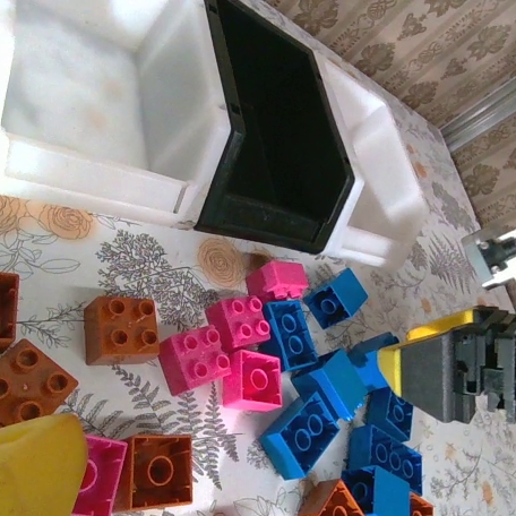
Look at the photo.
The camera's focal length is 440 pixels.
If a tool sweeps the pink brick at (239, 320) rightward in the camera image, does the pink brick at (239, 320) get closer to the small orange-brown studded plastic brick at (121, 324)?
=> no
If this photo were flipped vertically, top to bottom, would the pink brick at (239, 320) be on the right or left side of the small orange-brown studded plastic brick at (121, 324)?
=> right
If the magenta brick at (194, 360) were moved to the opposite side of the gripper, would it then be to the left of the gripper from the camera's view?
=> no
